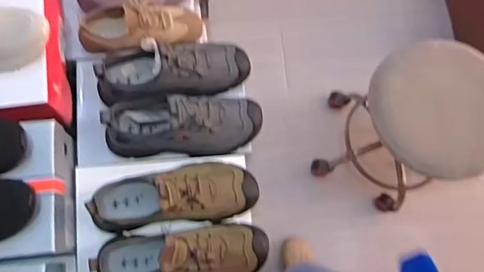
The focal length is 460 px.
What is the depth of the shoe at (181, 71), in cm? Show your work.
Edge pixels: (96, 78), (249, 62)
Physical span across the line of sight ≈ 26.5 cm
Apparent span = √((249 - 96)² + (78 - 62)²) = 154 px
Depth = focal length · physical span / apparent span = 460 · 26.5 / 154 = 79.2 cm
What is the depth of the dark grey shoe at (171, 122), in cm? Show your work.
Edge pixels: (100, 121), (263, 117)
Physical span across the line of sight ≈ 27.5 cm
Apparent span = √((263 - 100)² + (121 - 117)²) = 163 px
Depth = focal length · physical span / apparent span = 460 · 27.5 / 163 = 77.6 cm
